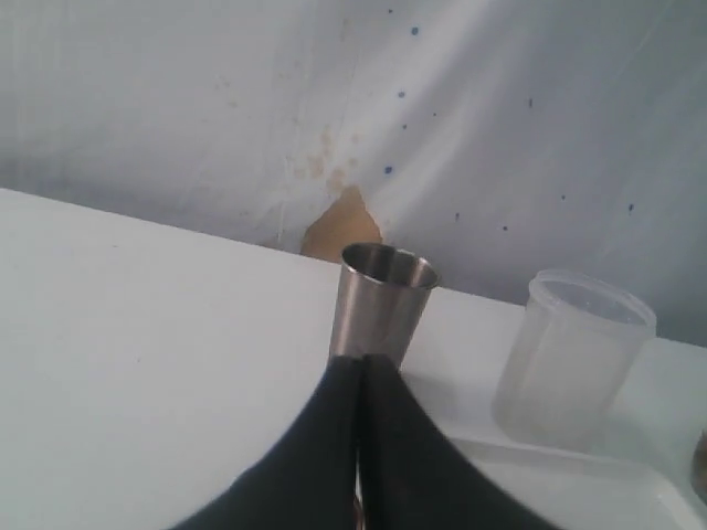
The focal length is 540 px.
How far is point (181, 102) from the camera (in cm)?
75.7
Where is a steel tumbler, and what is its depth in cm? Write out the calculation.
Pixel: (382, 299)
Edges: (337, 297), (423, 309)
Size in the image = sqrt((423 - 337)**2 + (309 - 297)**2) = 87 px
Physical size ~ 7.1 cm
Distance = focal length * physical size / size in the image = 540 * 7.1 / 87 = 44.1 cm
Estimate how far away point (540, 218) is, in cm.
77.7
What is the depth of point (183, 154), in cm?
78.0
